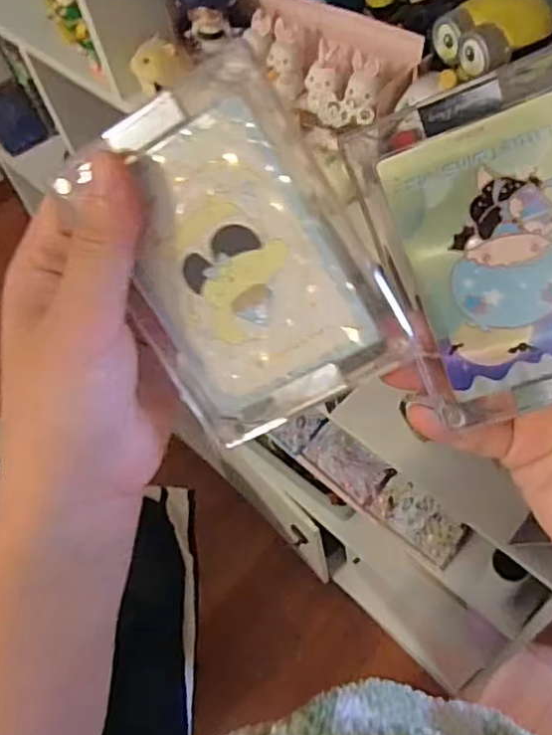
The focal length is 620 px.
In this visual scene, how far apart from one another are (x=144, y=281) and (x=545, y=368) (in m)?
0.138

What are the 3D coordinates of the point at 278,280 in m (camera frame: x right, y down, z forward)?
(0.001, -0.028, 0.199)

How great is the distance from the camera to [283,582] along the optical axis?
1516 mm

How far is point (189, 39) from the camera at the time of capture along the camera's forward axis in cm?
51.5

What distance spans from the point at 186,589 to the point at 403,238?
1.020 meters

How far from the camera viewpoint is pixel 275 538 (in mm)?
1544

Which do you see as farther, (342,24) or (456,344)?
(342,24)

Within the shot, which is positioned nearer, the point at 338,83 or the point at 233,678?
the point at 338,83

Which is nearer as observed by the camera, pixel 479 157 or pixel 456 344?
pixel 479 157

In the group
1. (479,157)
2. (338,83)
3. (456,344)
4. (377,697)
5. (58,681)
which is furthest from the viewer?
(377,697)

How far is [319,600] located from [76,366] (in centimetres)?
138.5

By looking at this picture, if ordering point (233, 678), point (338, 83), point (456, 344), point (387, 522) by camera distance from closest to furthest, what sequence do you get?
1. point (456, 344)
2. point (338, 83)
3. point (387, 522)
4. point (233, 678)

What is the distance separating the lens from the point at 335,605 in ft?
4.737

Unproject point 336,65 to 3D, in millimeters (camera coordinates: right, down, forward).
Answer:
(44, -222, 444)

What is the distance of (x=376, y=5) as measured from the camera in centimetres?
46.2

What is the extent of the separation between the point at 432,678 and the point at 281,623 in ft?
1.190

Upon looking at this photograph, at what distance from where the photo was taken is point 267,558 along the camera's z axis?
154.4 cm

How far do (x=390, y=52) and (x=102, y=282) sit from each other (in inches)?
14.18

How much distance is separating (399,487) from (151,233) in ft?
2.320

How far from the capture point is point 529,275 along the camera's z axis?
0.648 feet

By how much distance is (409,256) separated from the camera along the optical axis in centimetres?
20.4

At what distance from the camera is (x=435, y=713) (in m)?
0.576

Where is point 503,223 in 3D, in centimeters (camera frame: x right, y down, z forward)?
(7.3, -4.6, 19.4)
